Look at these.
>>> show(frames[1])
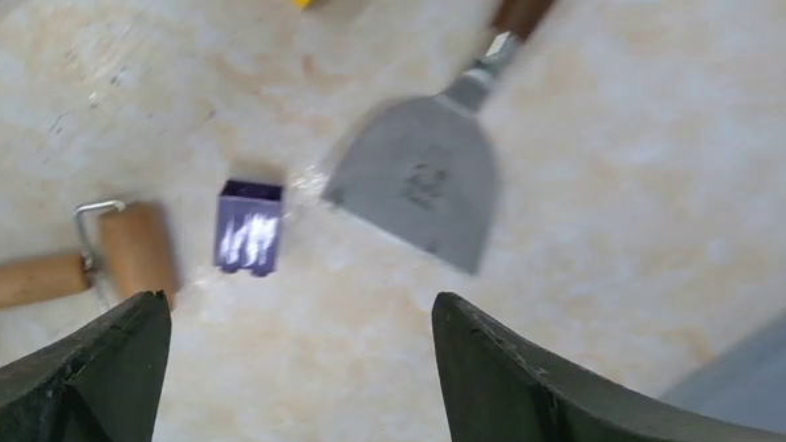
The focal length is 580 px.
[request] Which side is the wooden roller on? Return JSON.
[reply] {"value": "left"}
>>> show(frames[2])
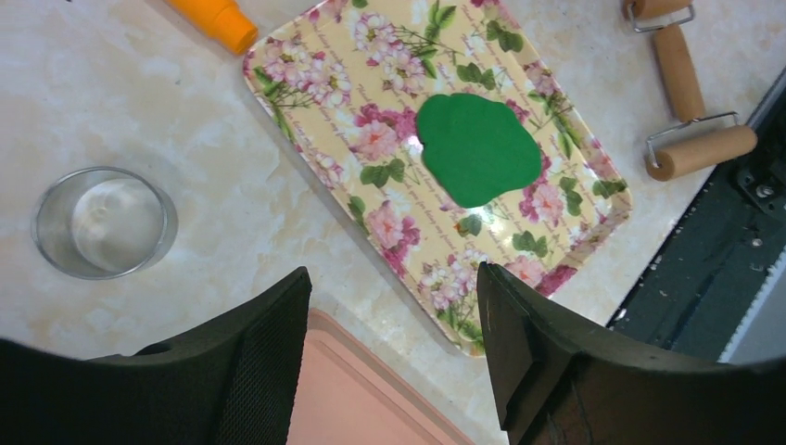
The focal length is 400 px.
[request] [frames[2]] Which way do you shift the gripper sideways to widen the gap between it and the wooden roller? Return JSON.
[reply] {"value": "left"}
